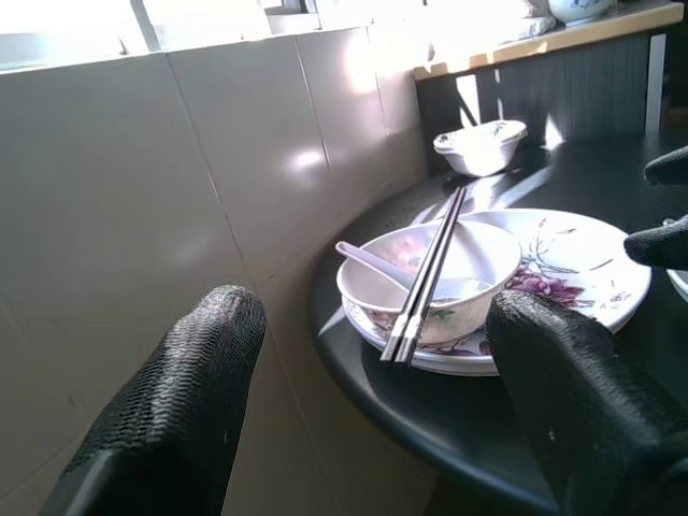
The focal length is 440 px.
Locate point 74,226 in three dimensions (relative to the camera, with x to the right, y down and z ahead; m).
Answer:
(-0.194, -0.022, 0.307)

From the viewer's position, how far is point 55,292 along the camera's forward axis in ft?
0.972

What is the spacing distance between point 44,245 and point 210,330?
0.920 ft

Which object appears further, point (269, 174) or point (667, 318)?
point (269, 174)

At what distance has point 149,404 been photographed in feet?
0.201

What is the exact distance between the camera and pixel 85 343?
313mm

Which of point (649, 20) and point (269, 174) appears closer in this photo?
point (269, 174)

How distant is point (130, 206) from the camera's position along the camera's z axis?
1.123ft

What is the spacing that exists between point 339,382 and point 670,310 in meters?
0.237

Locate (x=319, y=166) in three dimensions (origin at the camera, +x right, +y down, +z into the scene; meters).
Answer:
(-0.037, -0.117, 0.562)

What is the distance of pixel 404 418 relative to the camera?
27.6 cm

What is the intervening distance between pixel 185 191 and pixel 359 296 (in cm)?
18.4

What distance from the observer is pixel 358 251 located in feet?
1.186

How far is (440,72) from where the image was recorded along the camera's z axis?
0.794 meters

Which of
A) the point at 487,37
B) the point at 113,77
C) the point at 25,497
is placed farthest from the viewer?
the point at 487,37

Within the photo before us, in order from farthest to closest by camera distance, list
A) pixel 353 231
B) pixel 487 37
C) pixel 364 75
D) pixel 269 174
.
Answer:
pixel 487 37
pixel 364 75
pixel 353 231
pixel 269 174

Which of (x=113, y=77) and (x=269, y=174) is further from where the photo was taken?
(x=269, y=174)

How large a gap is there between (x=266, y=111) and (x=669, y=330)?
0.410 metres

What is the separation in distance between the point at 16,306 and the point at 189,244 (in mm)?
140

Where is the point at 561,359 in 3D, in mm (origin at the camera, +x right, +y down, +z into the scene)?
(36, 17, 72)

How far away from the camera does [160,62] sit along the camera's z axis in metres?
0.364

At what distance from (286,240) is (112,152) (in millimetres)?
214

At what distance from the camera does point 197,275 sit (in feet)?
1.307
